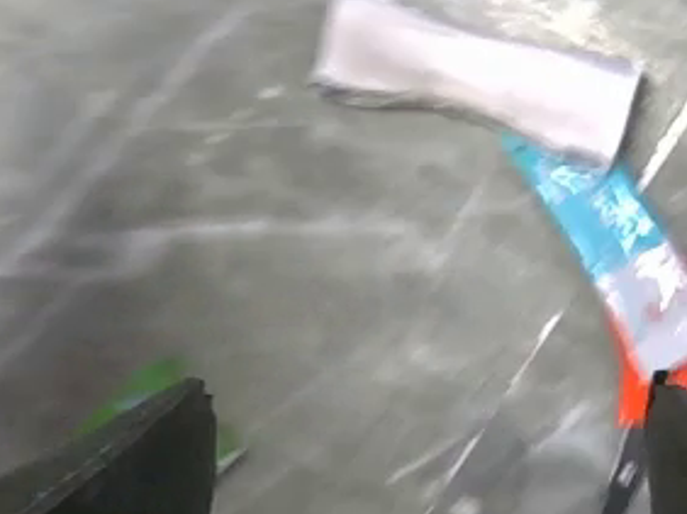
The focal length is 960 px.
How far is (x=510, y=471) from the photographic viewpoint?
0.835 feet

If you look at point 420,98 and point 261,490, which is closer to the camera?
point 420,98

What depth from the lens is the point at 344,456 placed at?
10.70 inches

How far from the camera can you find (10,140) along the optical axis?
30.6cm

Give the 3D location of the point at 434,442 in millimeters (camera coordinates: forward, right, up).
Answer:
(262, 25, -51)

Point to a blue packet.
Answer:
(615, 247)

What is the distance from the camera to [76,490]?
10.3 cm

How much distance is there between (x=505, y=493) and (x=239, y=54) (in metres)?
0.142

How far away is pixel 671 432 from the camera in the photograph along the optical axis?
0.128 meters

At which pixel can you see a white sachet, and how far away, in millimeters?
(473, 71), 249 millimeters

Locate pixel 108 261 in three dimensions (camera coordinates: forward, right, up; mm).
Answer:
(296, -69, -2)

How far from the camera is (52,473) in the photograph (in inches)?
4.26

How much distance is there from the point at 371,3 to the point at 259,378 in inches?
4.31

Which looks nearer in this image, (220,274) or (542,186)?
(542,186)

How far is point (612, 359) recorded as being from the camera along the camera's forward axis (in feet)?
0.797

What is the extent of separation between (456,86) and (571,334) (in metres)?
0.072

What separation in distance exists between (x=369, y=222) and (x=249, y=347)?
51mm

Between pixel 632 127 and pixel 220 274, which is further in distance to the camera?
pixel 220 274

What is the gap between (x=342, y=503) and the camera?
27.3 centimetres
